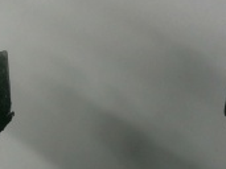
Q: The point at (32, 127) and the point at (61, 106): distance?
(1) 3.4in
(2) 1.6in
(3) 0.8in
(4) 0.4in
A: 3
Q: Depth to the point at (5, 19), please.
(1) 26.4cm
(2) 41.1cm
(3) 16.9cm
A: 3
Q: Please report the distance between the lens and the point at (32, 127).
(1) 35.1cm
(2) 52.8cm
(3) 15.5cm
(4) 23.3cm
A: 3
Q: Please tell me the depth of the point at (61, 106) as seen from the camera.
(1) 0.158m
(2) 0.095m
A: 1
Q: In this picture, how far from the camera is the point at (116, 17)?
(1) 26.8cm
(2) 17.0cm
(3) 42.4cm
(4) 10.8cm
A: 2
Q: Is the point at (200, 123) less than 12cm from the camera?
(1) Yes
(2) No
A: 2
